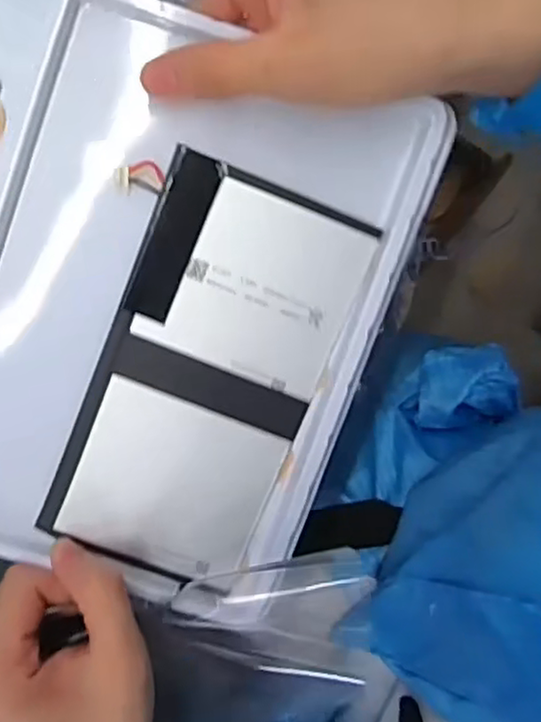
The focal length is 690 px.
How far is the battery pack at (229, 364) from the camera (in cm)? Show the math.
Opposite edges: (283, 188), (134, 565)
Physical size ≈ 17.4 cm
Apparent size = sqrt((283 - 134)^2 + (565 - 188)^2) = 405 px
Distance from the camera = focal length * physical size / apparent size = 690 * 17.4 / 405 = 29.6 cm
